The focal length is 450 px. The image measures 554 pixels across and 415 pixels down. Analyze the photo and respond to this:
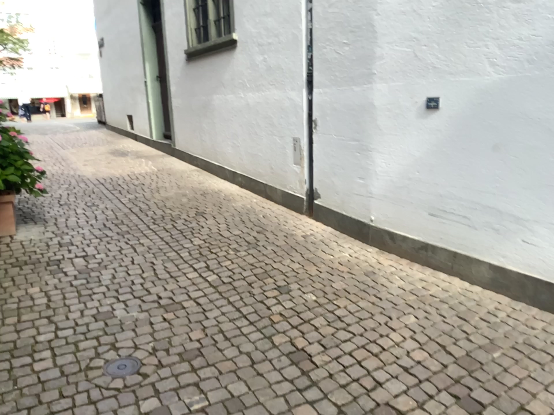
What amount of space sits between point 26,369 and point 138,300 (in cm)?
87

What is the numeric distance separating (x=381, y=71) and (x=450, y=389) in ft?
7.88

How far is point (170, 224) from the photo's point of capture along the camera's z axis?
15.2 feet

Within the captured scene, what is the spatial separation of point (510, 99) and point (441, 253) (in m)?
1.17

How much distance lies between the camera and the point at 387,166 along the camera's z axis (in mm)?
3660

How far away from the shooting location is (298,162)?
4.82 metres

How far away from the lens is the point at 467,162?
10.0ft

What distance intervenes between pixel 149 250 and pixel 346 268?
5.65 ft

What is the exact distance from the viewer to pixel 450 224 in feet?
10.6

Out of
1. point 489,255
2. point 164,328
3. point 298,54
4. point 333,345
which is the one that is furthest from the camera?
point 298,54

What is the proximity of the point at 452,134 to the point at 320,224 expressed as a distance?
1.70m

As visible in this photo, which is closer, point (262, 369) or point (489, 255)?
point (262, 369)

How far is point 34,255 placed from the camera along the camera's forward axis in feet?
12.6

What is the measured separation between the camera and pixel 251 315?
9.55ft

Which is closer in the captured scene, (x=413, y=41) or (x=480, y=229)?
(x=480, y=229)

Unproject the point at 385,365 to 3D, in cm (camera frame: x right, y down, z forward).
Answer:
(59, 82, 237)

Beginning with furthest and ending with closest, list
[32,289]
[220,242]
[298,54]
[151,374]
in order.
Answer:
1. [298,54]
2. [220,242]
3. [32,289]
4. [151,374]

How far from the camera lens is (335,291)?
316cm

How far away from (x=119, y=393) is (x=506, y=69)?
282 centimetres

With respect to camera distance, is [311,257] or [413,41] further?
[311,257]

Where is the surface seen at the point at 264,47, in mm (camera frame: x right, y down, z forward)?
(-91, -1748, 4941)

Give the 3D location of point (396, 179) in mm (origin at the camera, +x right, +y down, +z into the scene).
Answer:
(983, -225, 3602)

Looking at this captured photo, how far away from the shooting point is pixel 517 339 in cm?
250
